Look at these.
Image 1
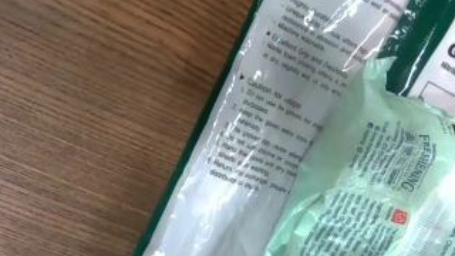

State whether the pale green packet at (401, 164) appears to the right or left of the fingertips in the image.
right

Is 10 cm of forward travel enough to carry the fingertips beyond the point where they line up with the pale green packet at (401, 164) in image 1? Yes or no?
yes

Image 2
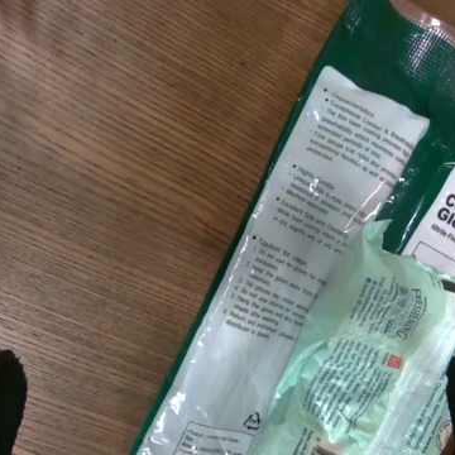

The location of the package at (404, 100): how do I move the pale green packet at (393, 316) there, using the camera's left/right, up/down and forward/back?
right 1.6 cm; up 8.9 cm; forward 2.9 cm

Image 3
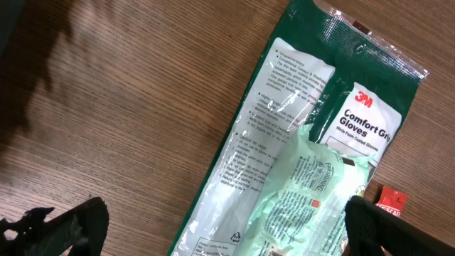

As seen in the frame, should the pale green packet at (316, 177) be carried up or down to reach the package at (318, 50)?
up

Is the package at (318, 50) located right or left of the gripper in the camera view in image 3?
right

